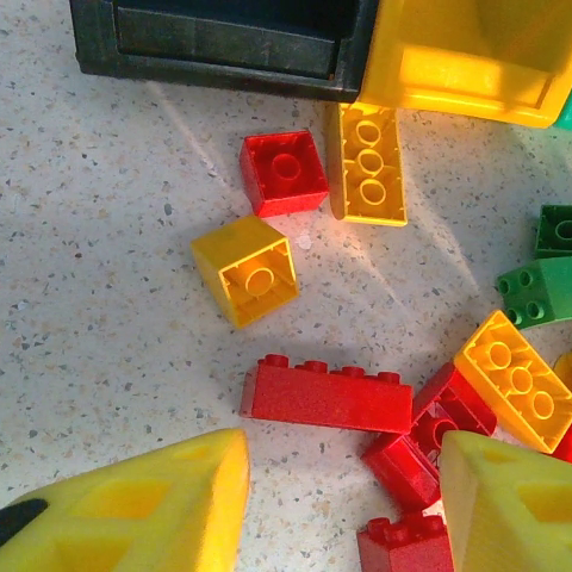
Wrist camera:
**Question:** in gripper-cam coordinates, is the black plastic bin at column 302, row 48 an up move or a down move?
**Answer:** It's up.

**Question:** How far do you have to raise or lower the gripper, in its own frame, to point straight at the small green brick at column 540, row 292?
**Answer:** Move 1.4 inches down.

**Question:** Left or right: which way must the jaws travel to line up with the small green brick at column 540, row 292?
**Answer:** Looks like right.

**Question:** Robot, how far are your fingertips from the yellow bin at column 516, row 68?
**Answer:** Around 9.0 inches, I'd say.

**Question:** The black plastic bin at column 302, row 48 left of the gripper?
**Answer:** Yep.

